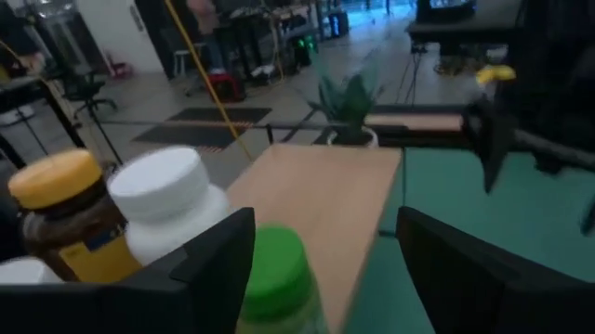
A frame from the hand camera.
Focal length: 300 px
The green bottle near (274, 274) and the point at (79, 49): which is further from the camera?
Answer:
the point at (79, 49)
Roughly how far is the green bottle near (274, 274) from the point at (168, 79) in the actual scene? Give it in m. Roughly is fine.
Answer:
5.9 m
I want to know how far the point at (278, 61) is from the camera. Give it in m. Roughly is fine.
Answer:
4.5 m
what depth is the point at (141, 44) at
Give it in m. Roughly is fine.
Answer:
5.1 m
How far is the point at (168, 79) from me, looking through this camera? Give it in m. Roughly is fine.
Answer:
5.3 m
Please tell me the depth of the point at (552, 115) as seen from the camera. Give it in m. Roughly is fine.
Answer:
0.3 m
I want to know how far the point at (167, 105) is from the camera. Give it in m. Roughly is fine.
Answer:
4.3 m
